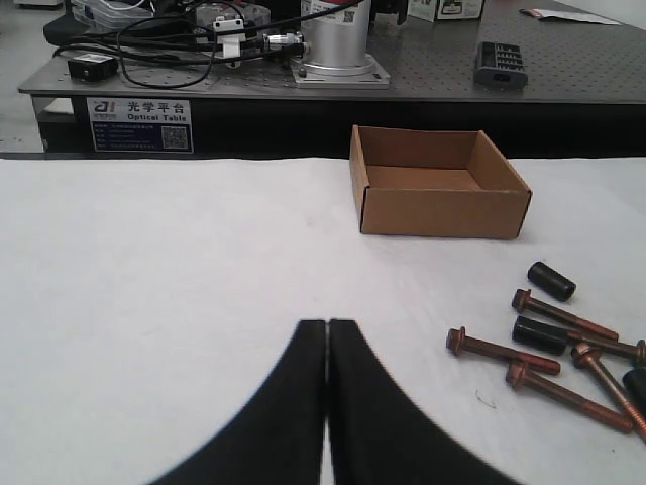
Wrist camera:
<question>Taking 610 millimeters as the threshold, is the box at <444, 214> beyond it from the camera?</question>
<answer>no</answer>
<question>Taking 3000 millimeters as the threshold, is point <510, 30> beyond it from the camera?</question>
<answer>no</answer>
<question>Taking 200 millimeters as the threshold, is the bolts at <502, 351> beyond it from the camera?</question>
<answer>yes</answer>
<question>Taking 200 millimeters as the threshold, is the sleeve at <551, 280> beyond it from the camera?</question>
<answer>yes</answer>
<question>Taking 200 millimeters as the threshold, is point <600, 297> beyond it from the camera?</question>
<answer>yes</answer>
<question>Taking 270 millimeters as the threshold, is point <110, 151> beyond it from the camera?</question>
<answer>yes</answer>
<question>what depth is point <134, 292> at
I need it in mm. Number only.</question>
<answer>387</answer>
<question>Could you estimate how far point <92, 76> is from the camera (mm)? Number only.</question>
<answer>619</answer>
